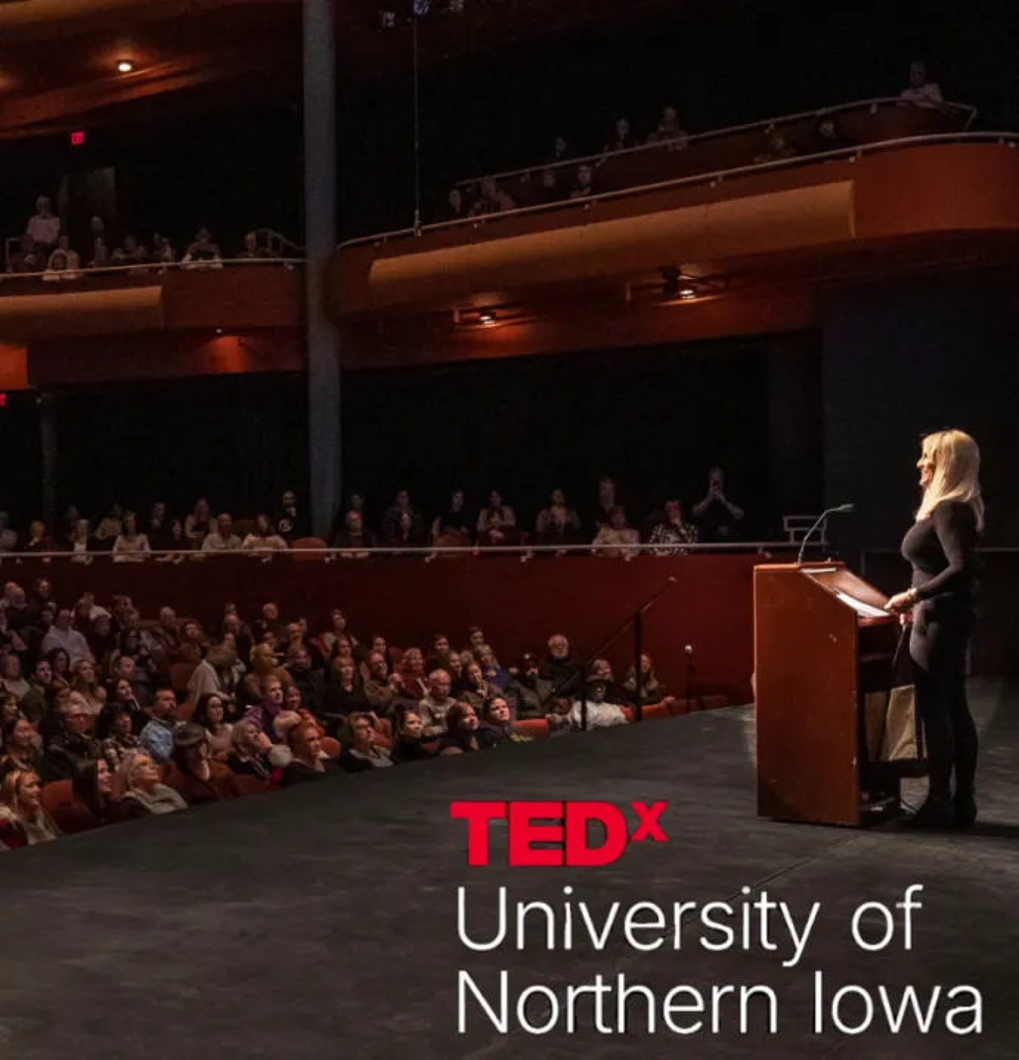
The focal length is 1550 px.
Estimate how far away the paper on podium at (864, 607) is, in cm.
460.2
